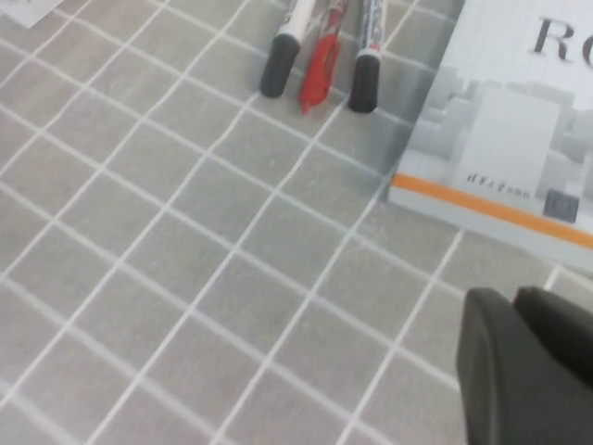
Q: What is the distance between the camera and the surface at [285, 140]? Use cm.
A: ~32.3 cm
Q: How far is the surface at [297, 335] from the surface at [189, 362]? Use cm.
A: ~5.4 cm
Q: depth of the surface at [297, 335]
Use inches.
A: ~10.8 in
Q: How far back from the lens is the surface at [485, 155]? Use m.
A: ~0.286 m
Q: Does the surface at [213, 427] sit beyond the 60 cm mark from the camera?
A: no
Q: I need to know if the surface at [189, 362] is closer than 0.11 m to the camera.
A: no
